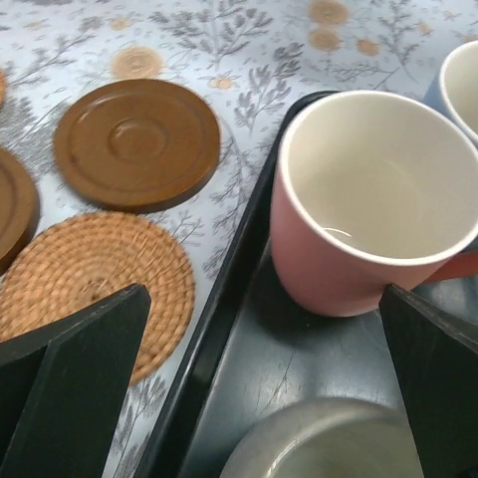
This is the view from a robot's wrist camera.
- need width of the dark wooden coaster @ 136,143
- 10.7 centimeters
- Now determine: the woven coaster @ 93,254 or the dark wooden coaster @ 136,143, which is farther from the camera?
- The dark wooden coaster
